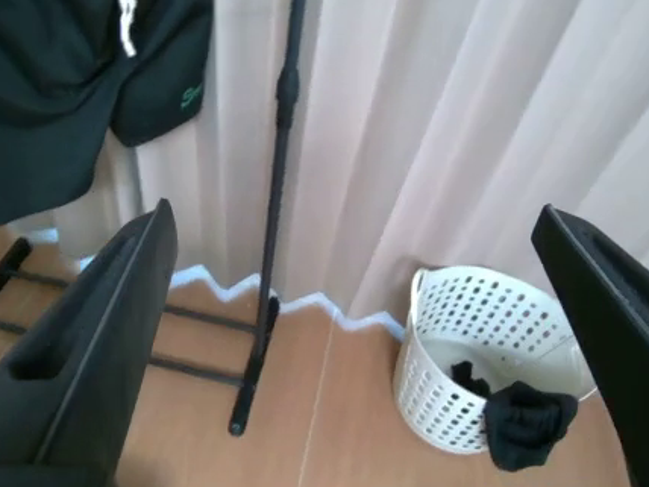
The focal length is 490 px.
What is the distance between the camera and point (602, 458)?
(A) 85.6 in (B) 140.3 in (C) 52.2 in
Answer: (C) 52.2 in
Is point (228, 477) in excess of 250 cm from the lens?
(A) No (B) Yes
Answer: (A) No
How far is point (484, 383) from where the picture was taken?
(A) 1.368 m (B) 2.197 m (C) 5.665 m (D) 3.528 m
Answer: (A) 1.368 m
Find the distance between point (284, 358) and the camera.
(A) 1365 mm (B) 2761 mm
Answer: (A) 1365 mm
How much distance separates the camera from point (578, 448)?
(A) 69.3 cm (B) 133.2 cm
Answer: (B) 133.2 cm
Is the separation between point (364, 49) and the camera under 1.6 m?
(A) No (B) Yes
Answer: (B) Yes
